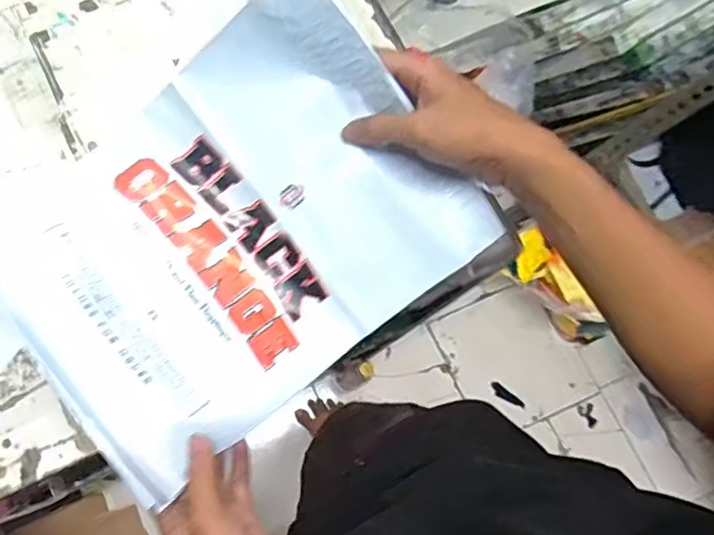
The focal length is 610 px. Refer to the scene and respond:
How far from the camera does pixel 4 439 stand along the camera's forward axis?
52.0 centimetres

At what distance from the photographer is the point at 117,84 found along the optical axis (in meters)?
0.650

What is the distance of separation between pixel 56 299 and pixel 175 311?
0.294 ft

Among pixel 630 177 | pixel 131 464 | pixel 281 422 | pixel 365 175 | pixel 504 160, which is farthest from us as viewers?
pixel 281 422

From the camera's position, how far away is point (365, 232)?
499 millimetres

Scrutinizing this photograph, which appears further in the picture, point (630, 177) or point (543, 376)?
point (543, 376)

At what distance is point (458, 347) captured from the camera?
4.982ft

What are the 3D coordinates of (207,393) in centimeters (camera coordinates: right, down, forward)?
(-11.2, 9.4, 43.9)

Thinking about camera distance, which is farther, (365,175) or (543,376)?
(543,376)

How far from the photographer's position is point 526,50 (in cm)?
129.5

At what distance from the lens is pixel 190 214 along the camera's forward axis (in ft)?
1.587

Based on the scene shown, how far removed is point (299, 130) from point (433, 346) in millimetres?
1091

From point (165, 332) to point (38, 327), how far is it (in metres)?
0.093

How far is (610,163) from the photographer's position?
4.217 feet

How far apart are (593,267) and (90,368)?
13.90 inches

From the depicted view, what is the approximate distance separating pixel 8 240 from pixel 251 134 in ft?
0.663

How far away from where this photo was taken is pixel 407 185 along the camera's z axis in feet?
1.606

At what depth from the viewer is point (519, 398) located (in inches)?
60.04

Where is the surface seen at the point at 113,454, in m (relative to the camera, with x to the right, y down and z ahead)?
(-0.169, 0.130, 0.397)

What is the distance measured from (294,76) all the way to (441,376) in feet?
3.686

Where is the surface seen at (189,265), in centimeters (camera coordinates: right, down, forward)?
(-13.6, -0.1, 47.9)

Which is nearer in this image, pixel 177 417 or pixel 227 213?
pixel 177 417

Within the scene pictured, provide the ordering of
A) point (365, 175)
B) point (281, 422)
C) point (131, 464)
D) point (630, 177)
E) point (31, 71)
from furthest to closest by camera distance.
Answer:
point (281, 422)
point (630, 177)
point (31, 71)
point (365, 175)
point (131, 464)
